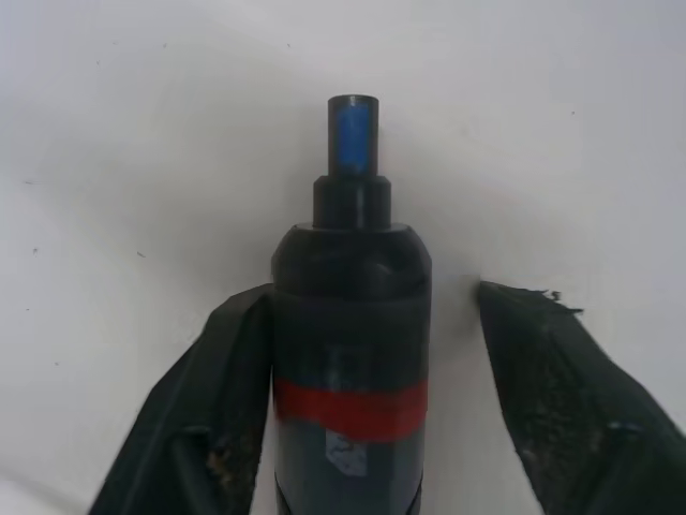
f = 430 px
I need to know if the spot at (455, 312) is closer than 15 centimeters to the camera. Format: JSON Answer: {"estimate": true}
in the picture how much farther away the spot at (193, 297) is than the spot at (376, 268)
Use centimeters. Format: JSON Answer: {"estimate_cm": 2.6}
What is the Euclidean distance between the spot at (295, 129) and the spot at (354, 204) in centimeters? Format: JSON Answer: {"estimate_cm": 2.6}
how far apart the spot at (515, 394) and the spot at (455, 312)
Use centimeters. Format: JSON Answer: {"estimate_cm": 2.5}
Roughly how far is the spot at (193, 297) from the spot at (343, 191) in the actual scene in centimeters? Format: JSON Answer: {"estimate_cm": 4.8}
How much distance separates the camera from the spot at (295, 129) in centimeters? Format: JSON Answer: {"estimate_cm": 9.6}
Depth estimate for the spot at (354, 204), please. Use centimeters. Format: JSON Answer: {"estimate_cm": 8.4}
